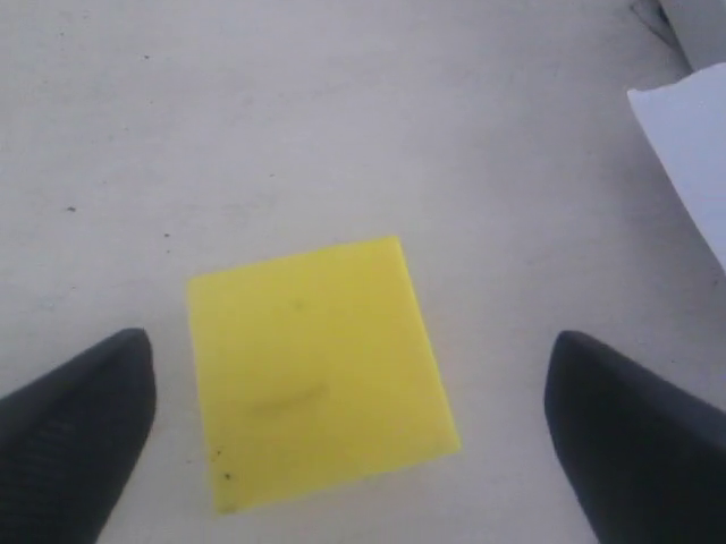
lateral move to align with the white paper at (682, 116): 0.133 m right
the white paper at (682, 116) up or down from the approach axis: up
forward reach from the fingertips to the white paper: 0.119 m
